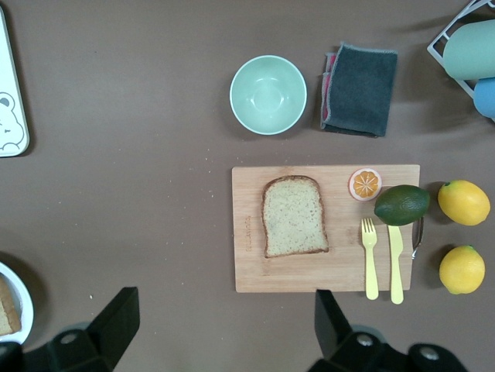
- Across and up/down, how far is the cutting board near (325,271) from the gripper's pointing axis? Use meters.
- It's 0.156 meters to the right and 0.142 meters down.
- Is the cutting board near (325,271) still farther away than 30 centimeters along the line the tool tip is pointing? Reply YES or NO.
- YES
